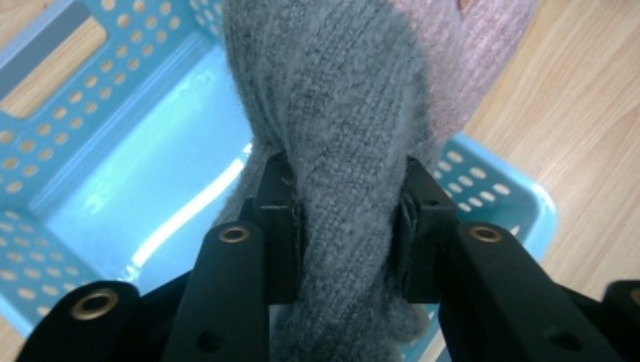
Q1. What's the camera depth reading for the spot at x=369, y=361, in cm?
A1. 8.5 centimetres

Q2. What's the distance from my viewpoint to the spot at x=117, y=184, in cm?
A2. 26.4 centimetres

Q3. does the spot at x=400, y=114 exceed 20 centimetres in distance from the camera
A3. Nope

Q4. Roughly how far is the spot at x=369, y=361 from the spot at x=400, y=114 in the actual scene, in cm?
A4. 6.0 centimetres

